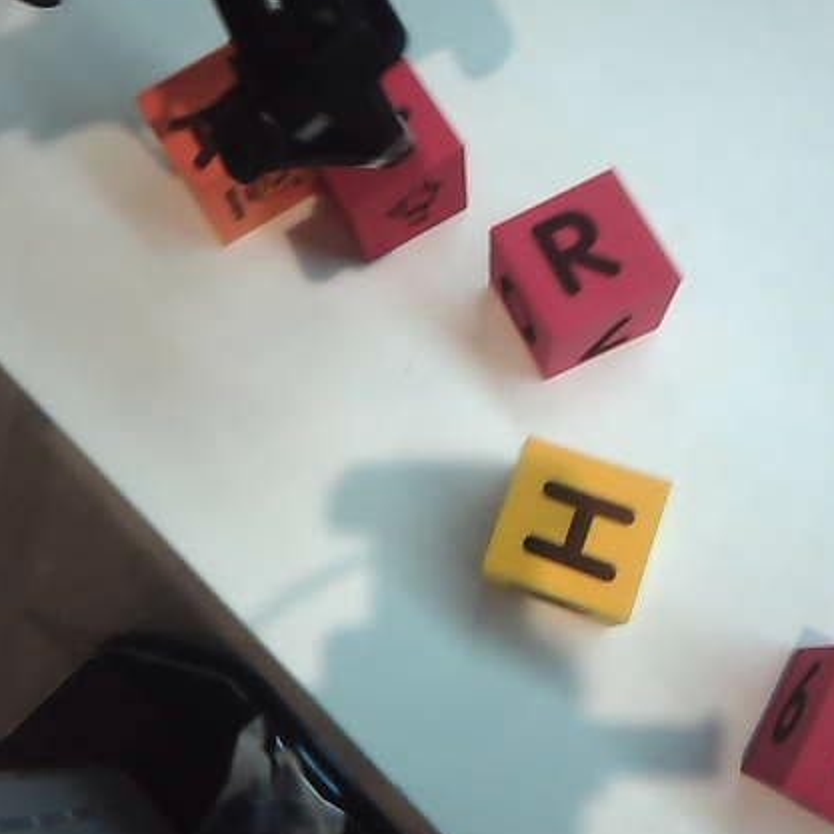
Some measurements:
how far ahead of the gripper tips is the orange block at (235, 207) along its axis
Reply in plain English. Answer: About 0.32 m along the axis.
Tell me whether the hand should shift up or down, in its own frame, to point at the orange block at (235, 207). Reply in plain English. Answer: To aim directly at the orange block at (235, 207), the end effector must shift, in its own frame, down.
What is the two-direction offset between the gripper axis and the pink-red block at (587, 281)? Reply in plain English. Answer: Go 0.09 m to the right and 0.04 m down.
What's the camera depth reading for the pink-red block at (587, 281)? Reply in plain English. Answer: About 0.33 m.
